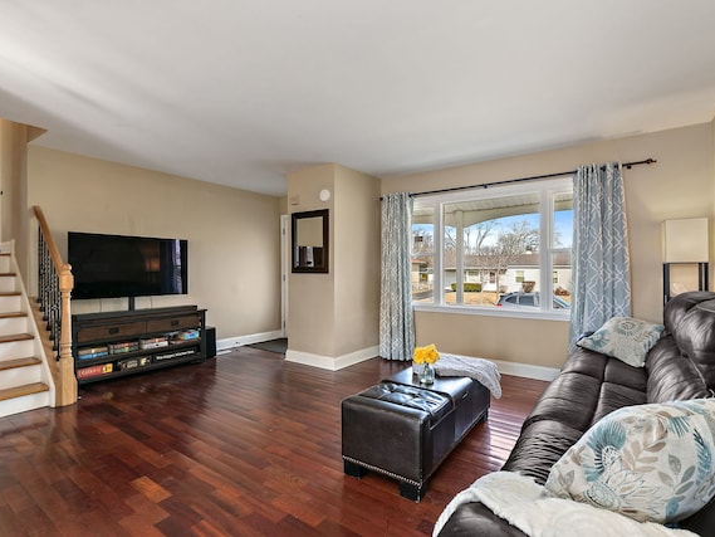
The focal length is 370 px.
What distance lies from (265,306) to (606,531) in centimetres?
585

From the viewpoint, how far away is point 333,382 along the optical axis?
155 inches

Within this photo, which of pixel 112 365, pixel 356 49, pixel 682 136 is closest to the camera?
pixel 356 49

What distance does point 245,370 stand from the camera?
174 inches

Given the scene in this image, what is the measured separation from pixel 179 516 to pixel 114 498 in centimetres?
43

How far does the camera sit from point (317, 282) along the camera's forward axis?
15.5 feet

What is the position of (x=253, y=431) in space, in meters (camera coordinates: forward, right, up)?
(2.75, -0.77, -1.21)

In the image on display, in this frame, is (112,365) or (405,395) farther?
(112,365)

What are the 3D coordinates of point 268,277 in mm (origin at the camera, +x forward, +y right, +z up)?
(6308, -1520, -149)

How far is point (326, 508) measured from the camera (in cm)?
187

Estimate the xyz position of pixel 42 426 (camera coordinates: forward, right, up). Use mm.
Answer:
(2844, -2406, -1208)

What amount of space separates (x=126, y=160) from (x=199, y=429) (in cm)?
339

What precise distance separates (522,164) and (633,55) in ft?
6.37

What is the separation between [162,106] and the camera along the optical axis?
2.96m

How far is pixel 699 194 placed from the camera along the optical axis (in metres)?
3.24

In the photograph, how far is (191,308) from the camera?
15.4 feet

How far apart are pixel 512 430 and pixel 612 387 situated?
0.84 meters

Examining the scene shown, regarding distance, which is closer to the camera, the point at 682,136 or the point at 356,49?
the point at 356,49

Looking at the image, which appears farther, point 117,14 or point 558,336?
point 558,336

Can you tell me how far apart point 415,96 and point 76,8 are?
6.74ft

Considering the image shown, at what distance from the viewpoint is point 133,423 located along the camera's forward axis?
291 cm

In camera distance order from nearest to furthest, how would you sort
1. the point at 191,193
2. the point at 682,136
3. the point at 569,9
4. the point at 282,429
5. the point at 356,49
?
1. the point at 569,9
2. the point at 356,49
3. the point at 282,429
4. the point at 682,136
5. the point at 191,193

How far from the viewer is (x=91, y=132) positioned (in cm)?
354
